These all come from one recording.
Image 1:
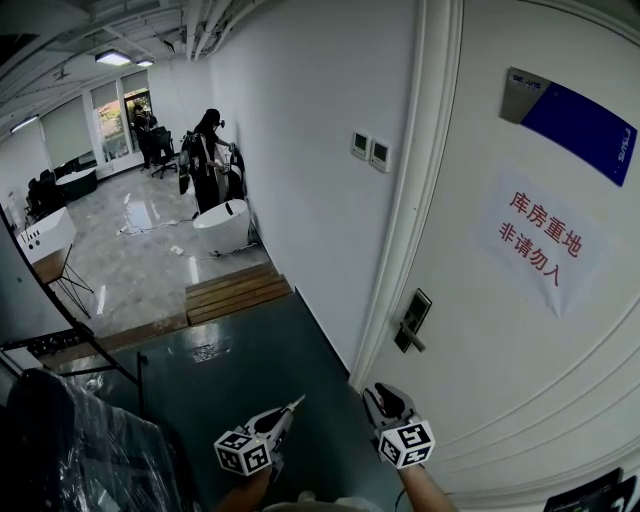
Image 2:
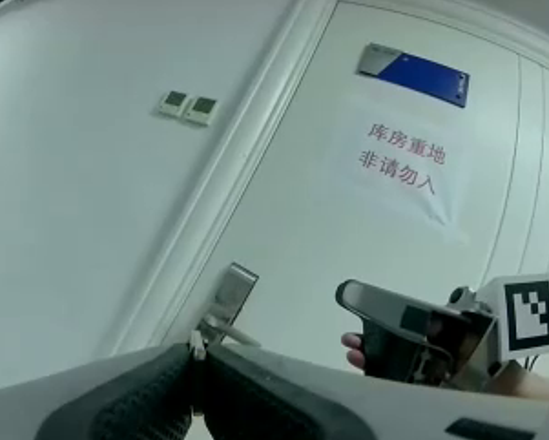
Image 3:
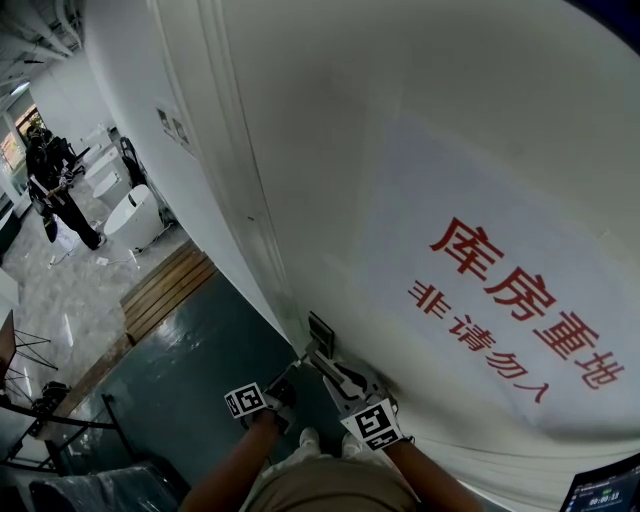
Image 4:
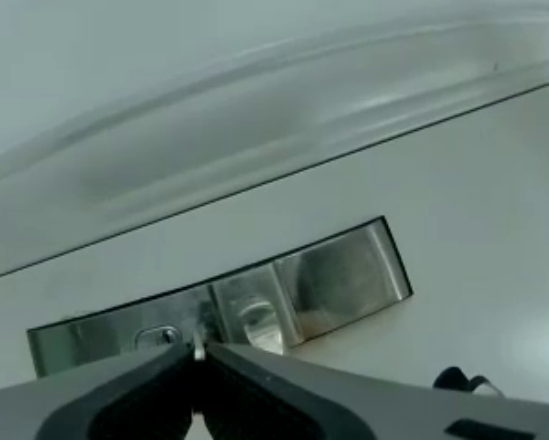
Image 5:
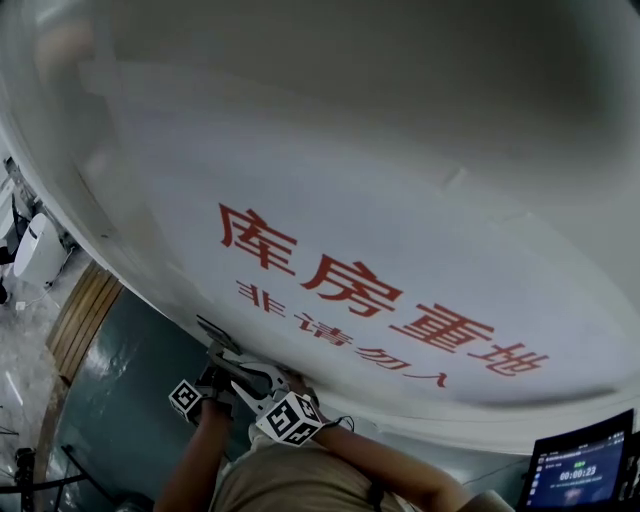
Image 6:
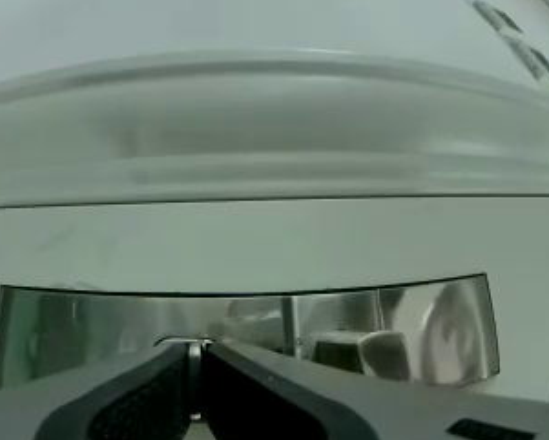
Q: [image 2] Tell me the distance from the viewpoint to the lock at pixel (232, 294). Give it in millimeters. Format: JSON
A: {"value_mm": 624}
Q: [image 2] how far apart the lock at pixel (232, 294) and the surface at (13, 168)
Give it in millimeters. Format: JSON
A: {"value_mm": 1165}
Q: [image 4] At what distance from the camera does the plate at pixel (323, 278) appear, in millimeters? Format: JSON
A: {"value_mm": 214}
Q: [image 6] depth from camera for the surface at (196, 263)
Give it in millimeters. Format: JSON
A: {"value_mm": 151}
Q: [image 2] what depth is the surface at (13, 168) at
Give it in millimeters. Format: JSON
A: {"value_mm": 872}
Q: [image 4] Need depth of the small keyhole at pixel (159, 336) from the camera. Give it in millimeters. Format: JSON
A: {"value_mm": 186}
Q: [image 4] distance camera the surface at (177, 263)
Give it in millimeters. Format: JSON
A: {"value_mm": 205}
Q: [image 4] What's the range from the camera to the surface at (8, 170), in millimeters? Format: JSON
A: {"value_mm": 177}
